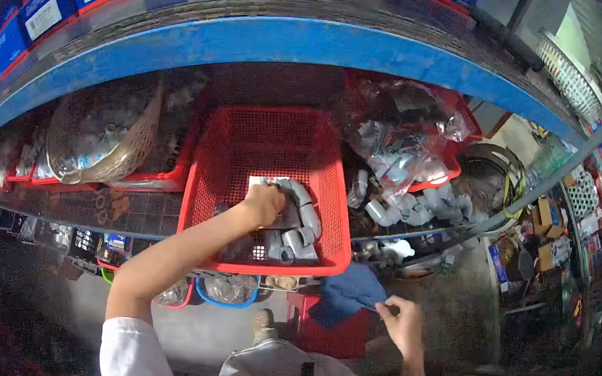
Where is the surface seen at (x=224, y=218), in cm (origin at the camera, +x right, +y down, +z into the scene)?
(-10.6, 4.3, 30.7)

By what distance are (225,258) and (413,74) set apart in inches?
15.52

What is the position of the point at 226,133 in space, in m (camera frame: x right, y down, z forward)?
(-0.160, -0.116, 0.467)

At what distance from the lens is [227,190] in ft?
1.581

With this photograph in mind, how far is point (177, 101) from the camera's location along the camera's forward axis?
0.421m

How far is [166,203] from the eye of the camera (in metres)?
0.458

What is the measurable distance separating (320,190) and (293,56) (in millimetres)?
396

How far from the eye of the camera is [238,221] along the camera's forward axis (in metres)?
0.314

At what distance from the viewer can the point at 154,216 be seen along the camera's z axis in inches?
17.28

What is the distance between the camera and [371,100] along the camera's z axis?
42.4 cm

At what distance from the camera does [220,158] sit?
0.476m

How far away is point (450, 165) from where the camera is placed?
50.9 centimetres

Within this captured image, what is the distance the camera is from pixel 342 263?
1.105ft

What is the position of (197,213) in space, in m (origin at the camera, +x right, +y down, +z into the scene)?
(-0.186, 0.047, 0.383)

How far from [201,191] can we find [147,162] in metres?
0.129
